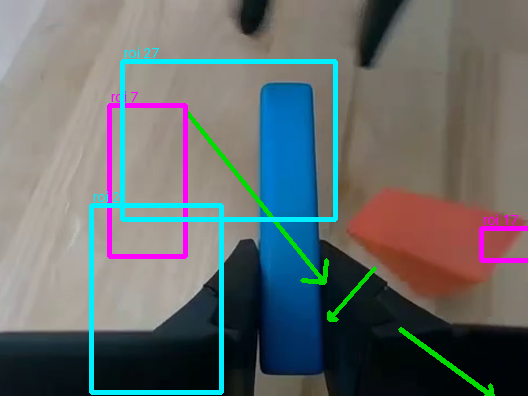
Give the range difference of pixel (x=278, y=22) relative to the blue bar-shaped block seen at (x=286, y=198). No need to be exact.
4 in.
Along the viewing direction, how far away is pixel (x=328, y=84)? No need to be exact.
7 in.
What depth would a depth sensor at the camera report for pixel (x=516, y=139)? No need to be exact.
7 in.
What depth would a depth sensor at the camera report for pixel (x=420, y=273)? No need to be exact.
5 in.
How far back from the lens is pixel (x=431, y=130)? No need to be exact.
7 in.
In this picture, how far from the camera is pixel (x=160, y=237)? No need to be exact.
6 in.
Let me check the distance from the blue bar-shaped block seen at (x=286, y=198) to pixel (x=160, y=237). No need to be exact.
3 in.
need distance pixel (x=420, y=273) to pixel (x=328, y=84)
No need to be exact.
4 in.
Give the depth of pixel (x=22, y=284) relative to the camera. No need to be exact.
6 in.
